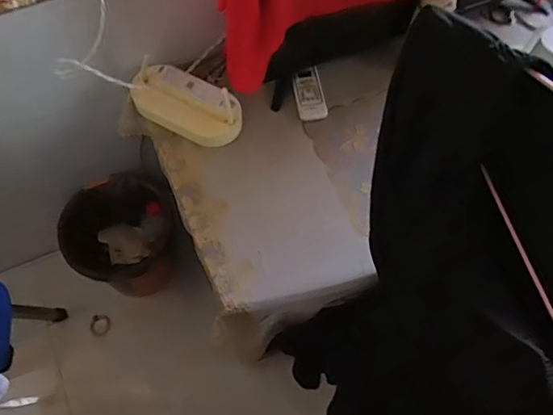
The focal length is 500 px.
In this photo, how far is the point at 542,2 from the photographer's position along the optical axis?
45.54 inches

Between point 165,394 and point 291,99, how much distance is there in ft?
4.349

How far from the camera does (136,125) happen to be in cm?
104.7

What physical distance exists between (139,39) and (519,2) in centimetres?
84.2

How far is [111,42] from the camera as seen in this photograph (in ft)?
3.117

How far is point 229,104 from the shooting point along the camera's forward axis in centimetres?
92.7

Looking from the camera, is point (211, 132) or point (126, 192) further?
point (126, 192)

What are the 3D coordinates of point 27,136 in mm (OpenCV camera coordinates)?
(-621, -177, 1245)

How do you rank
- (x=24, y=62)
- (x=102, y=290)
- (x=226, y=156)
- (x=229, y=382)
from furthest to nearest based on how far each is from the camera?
(x=102, y=290) → (x=229, y=382) → (x=24, y=62) → (x=226, y=156)

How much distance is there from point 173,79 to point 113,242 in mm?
541

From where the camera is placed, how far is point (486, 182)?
40.2 centimetres

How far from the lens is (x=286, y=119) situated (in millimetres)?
988

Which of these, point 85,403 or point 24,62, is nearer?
point 24,62

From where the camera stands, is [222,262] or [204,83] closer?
[222,262]

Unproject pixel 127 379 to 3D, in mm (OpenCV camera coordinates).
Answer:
(-526, 610, 1764)

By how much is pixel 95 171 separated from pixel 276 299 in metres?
0.757

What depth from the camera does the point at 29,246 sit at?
1.320 meters

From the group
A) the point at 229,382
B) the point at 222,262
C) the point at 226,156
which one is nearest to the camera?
the point at 222,262

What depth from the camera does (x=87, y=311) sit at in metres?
1.642

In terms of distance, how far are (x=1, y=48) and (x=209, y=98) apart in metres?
0.540

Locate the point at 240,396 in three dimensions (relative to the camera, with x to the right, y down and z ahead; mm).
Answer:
(-96, 496, 1312)

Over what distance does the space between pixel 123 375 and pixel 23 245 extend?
66.9cm

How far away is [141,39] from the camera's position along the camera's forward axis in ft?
3.122
